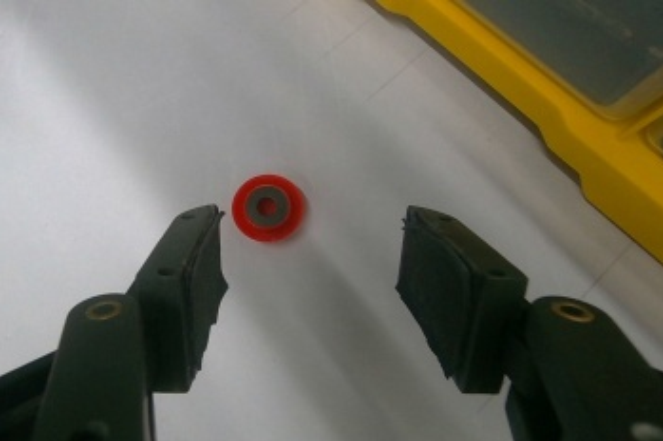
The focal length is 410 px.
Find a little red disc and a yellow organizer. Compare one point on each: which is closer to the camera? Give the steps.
Little red disc: pixel (268, 200), depth ≈ 17.1 cm
Yellow organizer: pixel (599, 97), depth ≈ 14.8 cm
Comparison: 14.8 < 17.1
Closer: yellow organizer
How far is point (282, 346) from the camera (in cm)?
16.0
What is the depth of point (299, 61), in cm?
19.5
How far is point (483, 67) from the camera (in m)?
0.172
